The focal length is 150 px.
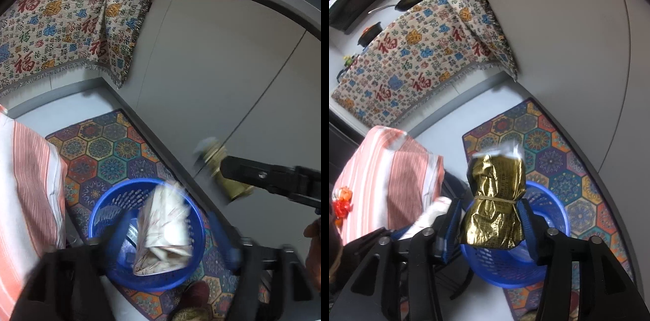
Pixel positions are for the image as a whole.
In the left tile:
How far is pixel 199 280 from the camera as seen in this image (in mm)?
426

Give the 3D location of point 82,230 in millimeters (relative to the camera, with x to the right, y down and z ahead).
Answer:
(-270, 230, 426)

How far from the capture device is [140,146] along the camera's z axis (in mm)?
716

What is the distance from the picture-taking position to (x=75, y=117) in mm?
714

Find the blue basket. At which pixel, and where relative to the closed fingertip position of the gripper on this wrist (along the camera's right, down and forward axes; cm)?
(97, 222), offset (-13.0, 7.3, 13.0)

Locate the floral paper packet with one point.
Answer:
(164,229)

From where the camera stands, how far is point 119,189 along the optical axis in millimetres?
301

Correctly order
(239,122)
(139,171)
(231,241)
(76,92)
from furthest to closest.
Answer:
(76,92)
(139,171)
(239,122)
(231,241)

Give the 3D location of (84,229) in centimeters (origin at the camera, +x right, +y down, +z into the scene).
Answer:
(-26.2, 22.8, 43.1)

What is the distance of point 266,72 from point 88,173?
0.659 m

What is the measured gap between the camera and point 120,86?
2.177 ft

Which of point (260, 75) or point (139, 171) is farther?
point (139, 171)

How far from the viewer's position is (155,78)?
0.504 metres

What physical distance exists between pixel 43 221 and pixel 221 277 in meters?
0.649

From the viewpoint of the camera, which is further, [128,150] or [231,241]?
[128,150]

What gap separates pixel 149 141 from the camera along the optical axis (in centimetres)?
73.5

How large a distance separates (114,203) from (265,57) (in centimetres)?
47.7

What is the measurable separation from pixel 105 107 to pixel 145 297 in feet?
3.079

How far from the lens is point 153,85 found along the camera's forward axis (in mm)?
533
